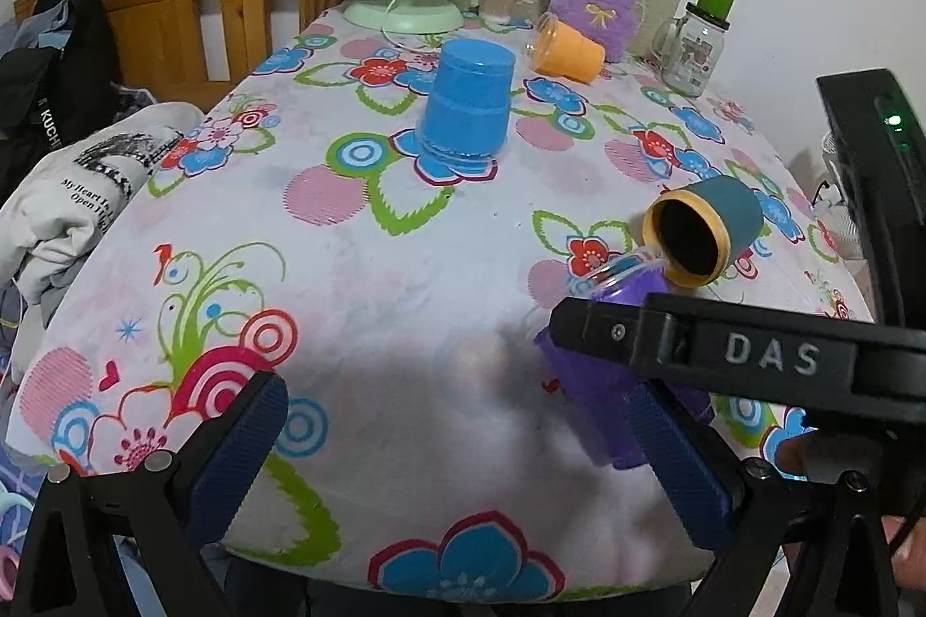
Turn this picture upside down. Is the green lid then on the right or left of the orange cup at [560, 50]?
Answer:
left
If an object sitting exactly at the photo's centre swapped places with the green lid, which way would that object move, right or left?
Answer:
right
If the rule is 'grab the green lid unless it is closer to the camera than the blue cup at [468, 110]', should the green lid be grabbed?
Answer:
yes
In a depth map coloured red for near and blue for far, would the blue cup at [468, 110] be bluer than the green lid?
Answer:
no
